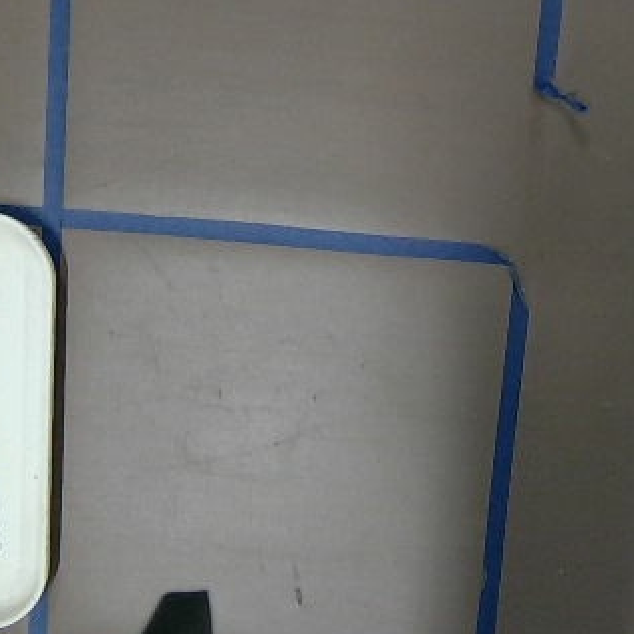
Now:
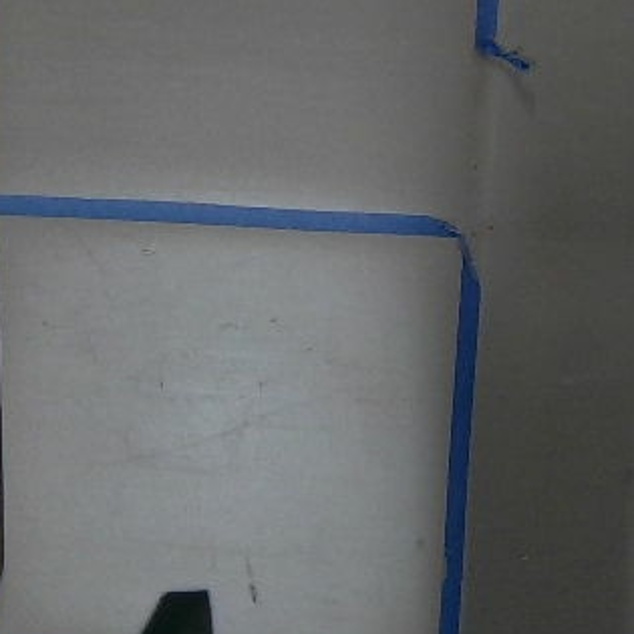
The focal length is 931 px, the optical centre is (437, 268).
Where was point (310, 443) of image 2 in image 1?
[360, 455]
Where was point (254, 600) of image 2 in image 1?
[299, 603]
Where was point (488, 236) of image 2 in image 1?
[537, 264]
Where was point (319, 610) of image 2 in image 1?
[360, 615]
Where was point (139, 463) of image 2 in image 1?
[195, 469]
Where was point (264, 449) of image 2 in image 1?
[315, 460]
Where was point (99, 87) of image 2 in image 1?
[174, 110]
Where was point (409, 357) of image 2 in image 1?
[457, 376]
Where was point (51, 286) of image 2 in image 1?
[119, 298]
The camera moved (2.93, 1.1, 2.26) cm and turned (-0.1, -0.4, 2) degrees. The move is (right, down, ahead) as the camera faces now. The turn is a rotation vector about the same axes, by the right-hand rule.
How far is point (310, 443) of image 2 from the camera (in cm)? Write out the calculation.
Same point in image 1: (360, 455)
Lens distortion: small
Corrected for the turn = (360, 455) rotated by (0.1, 0.4, -2) degrees = (373, 456)
Shift in x = 373 − 310 = 63 px
Pixels from centre = 373 − 437 = -64 px
Depth = (focal length × move right − pixels from centre × move ahead) / shift = (931 × 2.93 − (-64) × 2.26) / 63 = (2727.83 − (-144.64)) / 63 = 2872.47 / 63 = 45.6 cm
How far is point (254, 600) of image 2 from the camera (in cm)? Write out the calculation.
Same point in image 1: (299, 603)
Lens distortion: small
Corrected for the turn = (299, 603) rotated by (0.1, 0.4, -2) degrees = (317, 605)
Shift in x = 317 − 254 = 63 px
Pixels from centre = 317 − 437 = -120 px
Depth = (focal length × move right − pixels from centre × move ahead) / shift = (931 × 2.93 − (-120) × 2.26) / 63 = (2727.83 − (-271.2)) / 63 = 2999.03 / 63 = 47.6 cm
